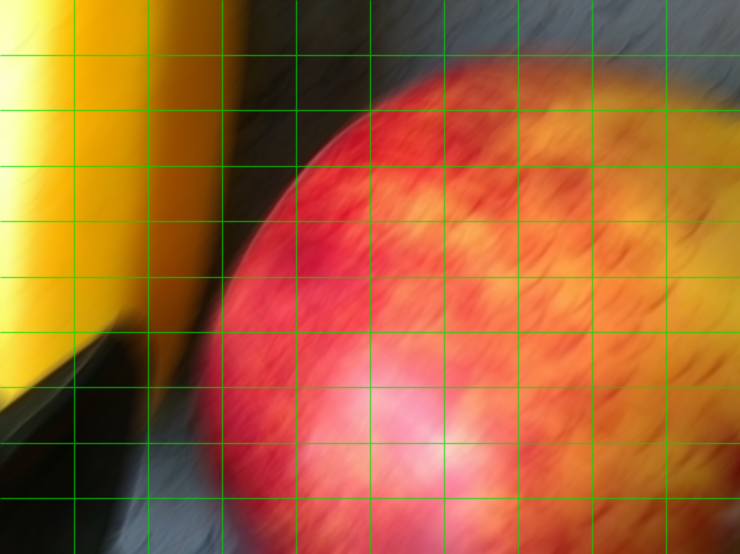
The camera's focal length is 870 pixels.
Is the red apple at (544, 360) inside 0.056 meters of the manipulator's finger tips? yep
